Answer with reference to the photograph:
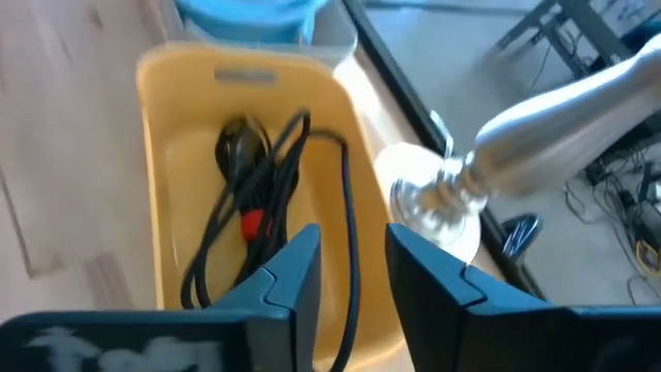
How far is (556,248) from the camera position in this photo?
6.348 feet

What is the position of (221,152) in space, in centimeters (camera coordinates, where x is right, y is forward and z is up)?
(-8.4, 26.1, 2.5)

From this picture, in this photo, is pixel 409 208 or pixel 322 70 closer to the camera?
pixel 322 70

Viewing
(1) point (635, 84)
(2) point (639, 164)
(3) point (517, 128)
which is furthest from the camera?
(2) point (639, 164)

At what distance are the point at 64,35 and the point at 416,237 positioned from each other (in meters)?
0.315

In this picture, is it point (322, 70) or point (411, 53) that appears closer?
point (322, 70)

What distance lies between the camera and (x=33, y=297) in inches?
7.40

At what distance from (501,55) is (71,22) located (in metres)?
2.993

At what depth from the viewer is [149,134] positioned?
19.9cm

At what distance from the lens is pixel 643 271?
2.226 meters

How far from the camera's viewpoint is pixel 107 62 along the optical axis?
0.267 m

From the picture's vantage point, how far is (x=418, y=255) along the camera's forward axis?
8.4cm

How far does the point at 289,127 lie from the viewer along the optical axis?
269mm

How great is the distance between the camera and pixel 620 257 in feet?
7.139

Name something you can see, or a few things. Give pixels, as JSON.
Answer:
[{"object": "yellow bin", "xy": [156, 146]}]

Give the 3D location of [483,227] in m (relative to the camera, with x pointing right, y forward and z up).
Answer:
(0.167, 0.358, -0.047)

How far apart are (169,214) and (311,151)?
122 mm

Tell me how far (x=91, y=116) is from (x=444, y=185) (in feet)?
0.891
